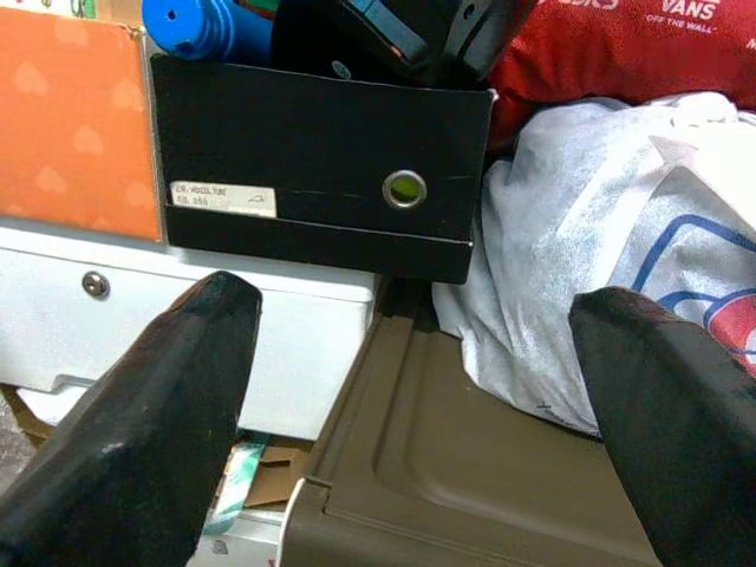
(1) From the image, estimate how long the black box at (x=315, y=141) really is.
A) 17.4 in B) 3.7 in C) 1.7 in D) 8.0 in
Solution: D
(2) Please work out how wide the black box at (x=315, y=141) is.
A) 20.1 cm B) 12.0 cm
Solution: B
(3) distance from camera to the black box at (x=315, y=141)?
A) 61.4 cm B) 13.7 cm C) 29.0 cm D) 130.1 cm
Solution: C
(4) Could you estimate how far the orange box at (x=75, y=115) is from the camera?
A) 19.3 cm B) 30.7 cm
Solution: B
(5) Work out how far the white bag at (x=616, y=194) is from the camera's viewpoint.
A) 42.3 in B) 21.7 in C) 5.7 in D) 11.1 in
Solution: D
